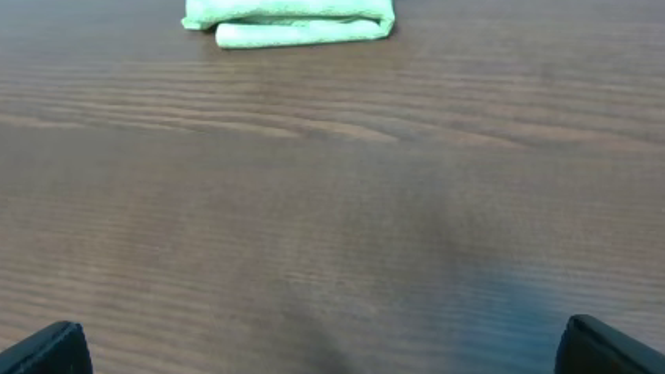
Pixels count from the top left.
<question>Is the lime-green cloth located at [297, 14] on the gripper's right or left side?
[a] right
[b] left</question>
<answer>b</answer>
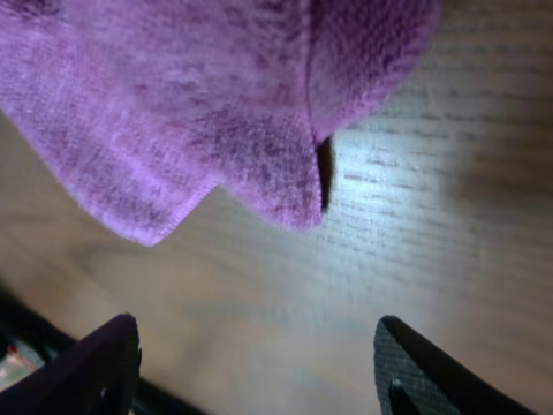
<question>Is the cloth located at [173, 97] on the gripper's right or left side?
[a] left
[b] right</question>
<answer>a</answer>
